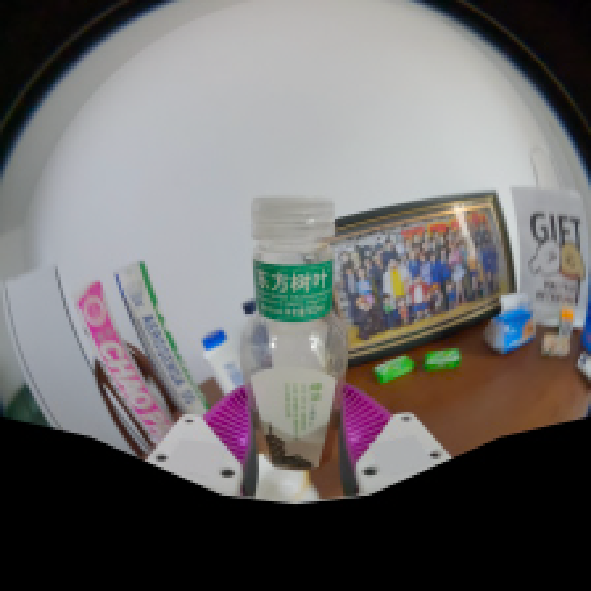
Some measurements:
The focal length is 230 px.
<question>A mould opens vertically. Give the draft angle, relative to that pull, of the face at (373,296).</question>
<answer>11 deg</answer>
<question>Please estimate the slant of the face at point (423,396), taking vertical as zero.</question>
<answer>90 deg</answer>
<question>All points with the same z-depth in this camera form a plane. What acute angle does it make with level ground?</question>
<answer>76 deg</answer>
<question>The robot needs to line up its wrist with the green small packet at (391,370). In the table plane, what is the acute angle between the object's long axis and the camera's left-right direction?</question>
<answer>4 deg</answer>
